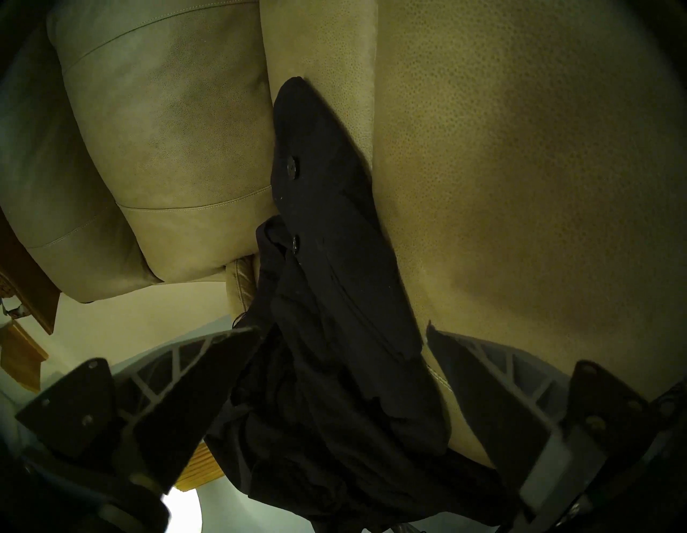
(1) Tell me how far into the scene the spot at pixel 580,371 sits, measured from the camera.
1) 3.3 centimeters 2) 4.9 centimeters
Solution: 2
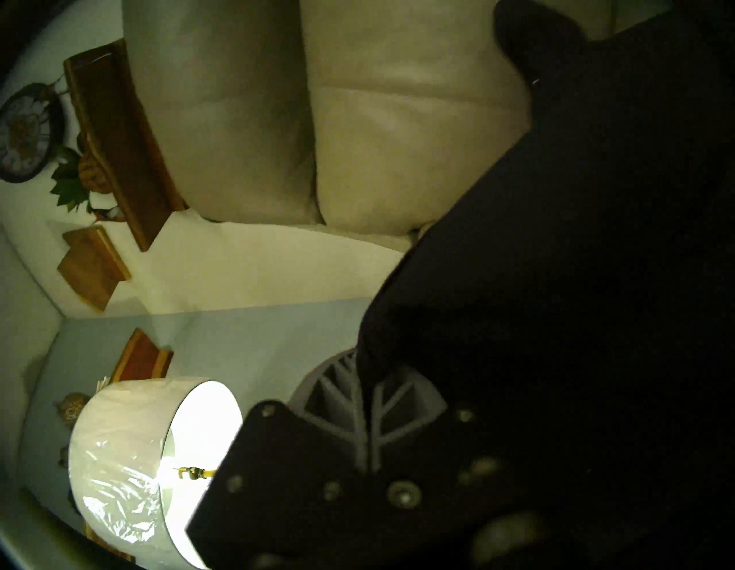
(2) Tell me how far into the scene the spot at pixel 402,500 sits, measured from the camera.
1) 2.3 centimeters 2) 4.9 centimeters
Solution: 2
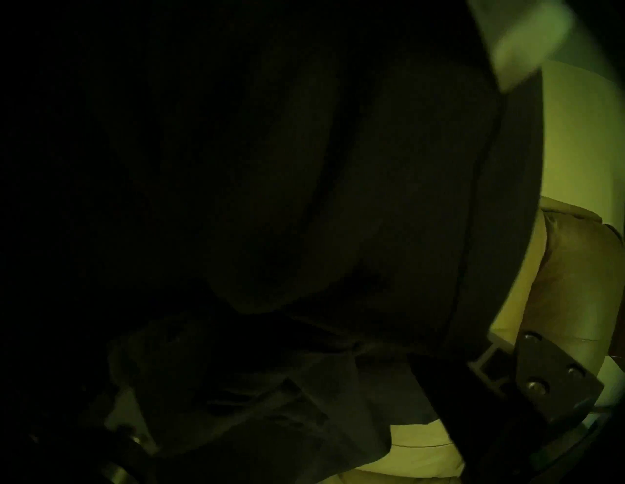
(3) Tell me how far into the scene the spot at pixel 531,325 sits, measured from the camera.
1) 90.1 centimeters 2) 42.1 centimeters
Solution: 2
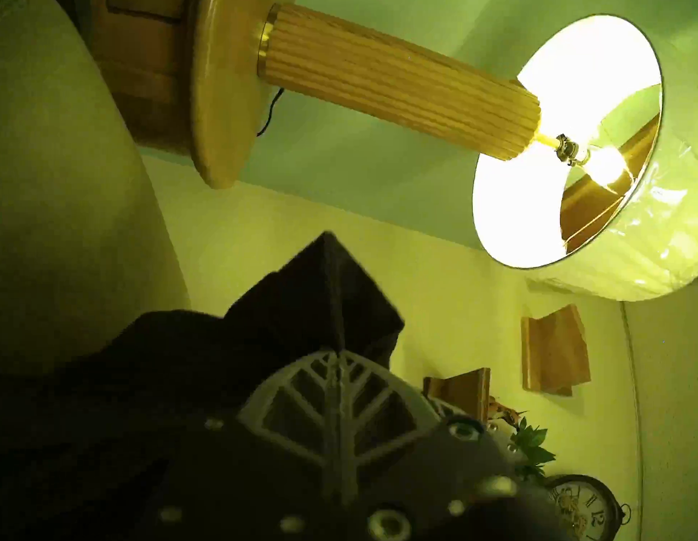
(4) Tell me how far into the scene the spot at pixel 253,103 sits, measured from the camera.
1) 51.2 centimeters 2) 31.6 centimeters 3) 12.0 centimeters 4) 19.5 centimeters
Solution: 1
